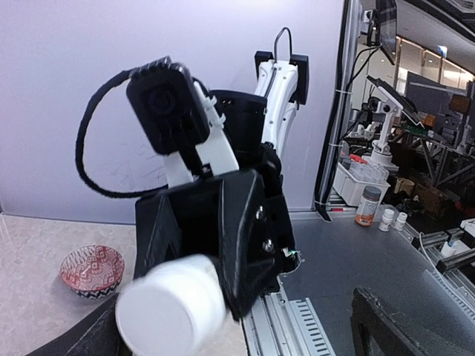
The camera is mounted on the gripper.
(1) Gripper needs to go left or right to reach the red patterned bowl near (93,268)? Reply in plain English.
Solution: That's left.
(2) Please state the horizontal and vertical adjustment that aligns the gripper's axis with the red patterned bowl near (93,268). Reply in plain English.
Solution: Move 10.7 inches to the left and 9.8 inches down.
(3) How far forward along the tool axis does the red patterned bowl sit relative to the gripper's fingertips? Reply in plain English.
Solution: 9.5 inches or so.
